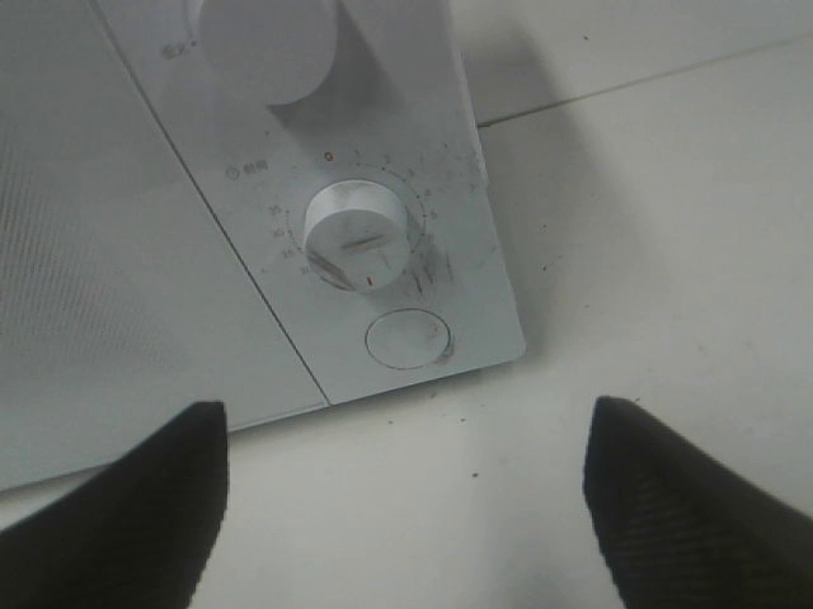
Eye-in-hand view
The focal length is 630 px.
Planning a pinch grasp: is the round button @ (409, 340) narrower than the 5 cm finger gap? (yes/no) yes
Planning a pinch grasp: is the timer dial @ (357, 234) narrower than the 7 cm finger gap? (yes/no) yes
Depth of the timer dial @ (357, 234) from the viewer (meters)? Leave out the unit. 0.209
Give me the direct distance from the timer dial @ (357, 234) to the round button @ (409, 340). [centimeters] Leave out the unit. 7.2
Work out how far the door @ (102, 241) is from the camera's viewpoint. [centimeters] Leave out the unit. 22.8
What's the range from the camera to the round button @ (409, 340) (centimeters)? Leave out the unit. 26.5
